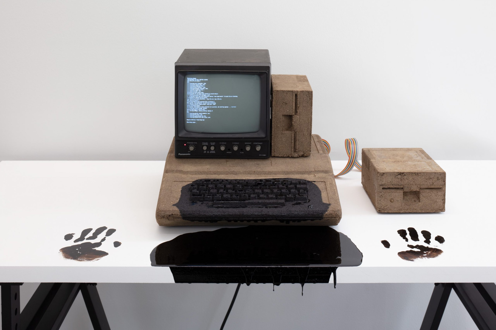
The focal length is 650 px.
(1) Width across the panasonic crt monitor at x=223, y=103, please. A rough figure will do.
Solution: Around 22 centimeters, I'd say.
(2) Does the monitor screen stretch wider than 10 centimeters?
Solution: yes
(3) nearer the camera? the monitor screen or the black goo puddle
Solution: The black goo puddle is nearer.
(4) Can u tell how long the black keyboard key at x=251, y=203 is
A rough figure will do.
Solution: Best guess, 15 centimeters.
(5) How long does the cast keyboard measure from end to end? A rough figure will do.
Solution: That's around 25 centimeters.
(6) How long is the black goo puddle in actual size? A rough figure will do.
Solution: Roughly 42 centimeters at its longest.
